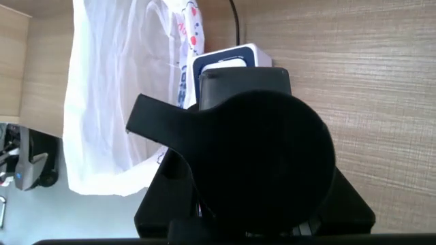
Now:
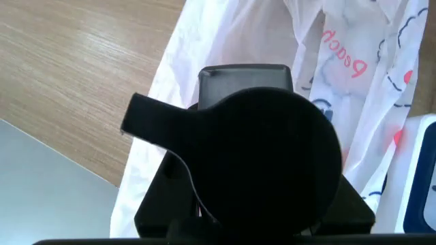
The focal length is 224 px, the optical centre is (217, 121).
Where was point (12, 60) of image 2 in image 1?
[54, 102]
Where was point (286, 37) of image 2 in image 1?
[162, 36]
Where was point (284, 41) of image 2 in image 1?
[162, 39]
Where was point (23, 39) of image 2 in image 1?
[55, 89]
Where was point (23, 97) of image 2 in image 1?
[62, 120]
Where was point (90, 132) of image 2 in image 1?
hidden
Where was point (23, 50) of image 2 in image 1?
[57, 95]
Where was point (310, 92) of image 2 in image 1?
[182, 63]
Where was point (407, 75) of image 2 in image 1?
[195, 38]
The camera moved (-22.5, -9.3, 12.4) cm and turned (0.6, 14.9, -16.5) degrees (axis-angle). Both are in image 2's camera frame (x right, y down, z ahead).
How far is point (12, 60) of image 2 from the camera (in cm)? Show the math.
Match in image 1: (54, 102)
Lens distortion: small
Corrected for the turn = (54, 102) rotated by (-0.6, -14.9, 16.5) degrees = (-41, 32)
Disparity in x = -41 - 12 = -53 px
Pixels from centre = -41 - 217 = -258 px
Depth = (focal length × move right - pixels from centre × move ahead) / disparity = (224 × (-22.5) - (-258) × 12.4) / (-53) = (-5040 - (-3199.2)) / (-53) = -1840.8 / (-53) = 34.7 cm
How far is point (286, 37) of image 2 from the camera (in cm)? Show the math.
Match in image 1: (162, 36)
Lens distortion: small
Corrected for the turn = (162, 36) rotated by (-0.6, -14.9, 16.5) degrees = (126, 9)
Disparity in x = 126 - 286 = -160 px
Pixels from centre = 126 - 217 = -91 px
Depth = (focal length × move right - pixels from centre × move ahead) / disparity = (224 × (-22.5) - (-91) × 12.4) / (-160) = (-5040 - (-1128.4)) / (-160) = -3911.6 / (-160) = 24.4 cm
